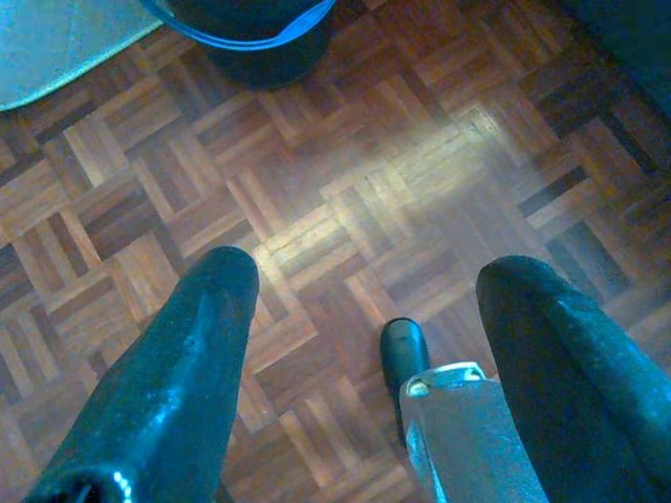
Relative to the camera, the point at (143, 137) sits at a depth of 74.3 cm.
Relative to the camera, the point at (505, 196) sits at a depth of 67.3 cm.
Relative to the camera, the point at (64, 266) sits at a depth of 71.9 cm.
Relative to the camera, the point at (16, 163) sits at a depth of 75.5 cm.
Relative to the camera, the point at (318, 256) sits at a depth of 68.2 cm.
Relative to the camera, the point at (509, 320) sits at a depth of 8.8 cm.
